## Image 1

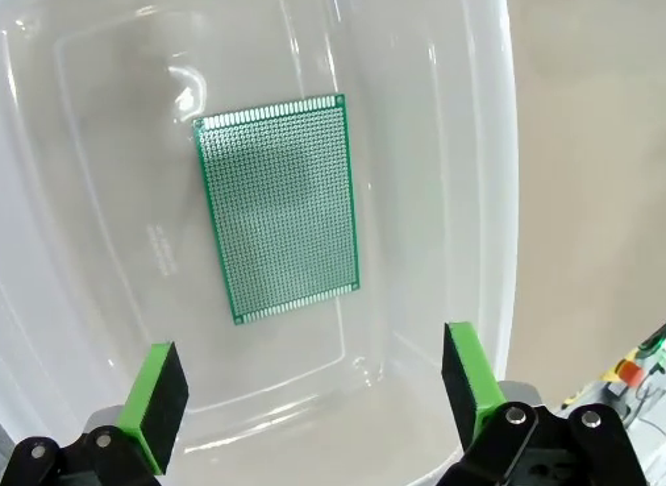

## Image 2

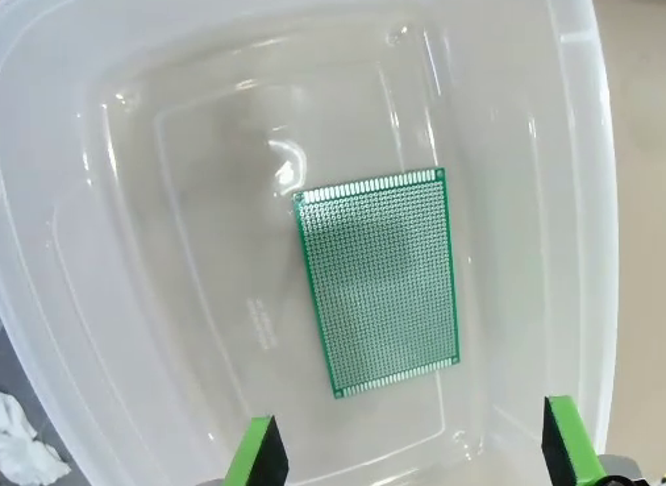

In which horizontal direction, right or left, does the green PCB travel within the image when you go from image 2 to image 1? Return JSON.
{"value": "left"}
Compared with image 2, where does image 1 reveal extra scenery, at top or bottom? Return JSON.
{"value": "bottom"}
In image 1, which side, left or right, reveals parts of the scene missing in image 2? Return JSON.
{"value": "right"}
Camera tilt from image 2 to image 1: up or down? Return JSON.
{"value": "down"}
